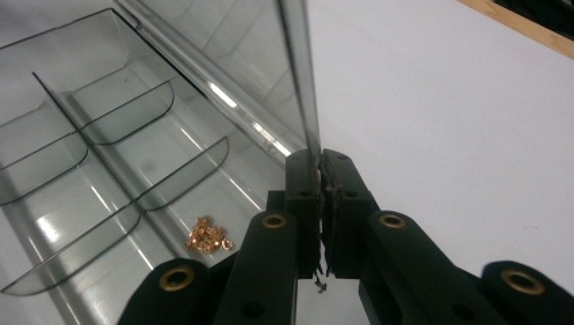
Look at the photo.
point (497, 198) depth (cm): 19.2
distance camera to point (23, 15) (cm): 24.6
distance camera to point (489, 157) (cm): 20.9
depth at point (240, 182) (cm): 18.1
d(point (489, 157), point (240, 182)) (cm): 17.6
